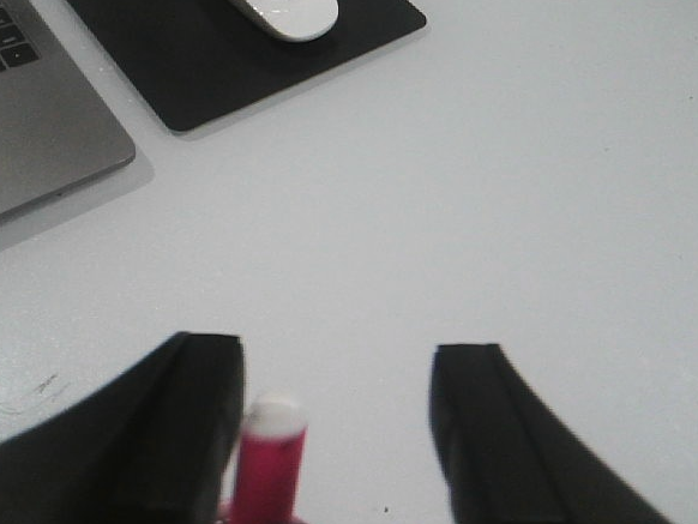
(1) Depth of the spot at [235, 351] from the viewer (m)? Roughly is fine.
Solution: 0.11
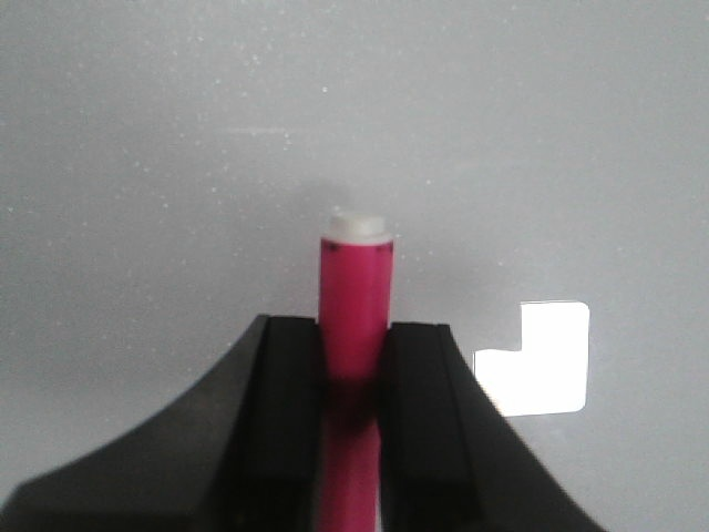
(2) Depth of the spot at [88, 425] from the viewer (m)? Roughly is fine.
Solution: 0.16
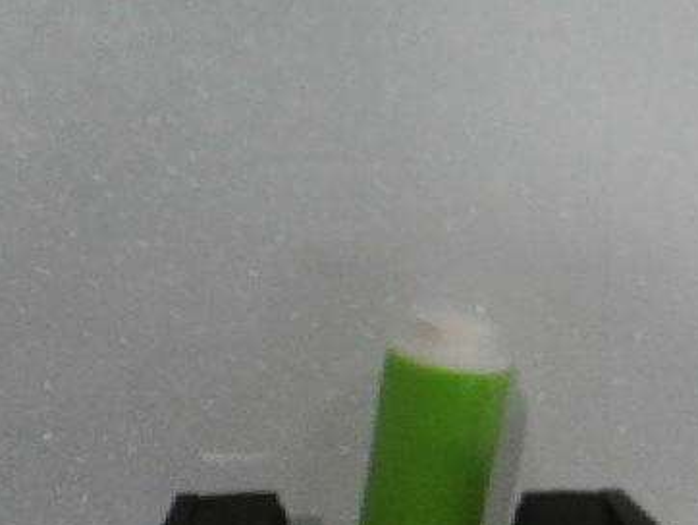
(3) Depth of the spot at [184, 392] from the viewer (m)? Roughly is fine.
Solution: 0.12
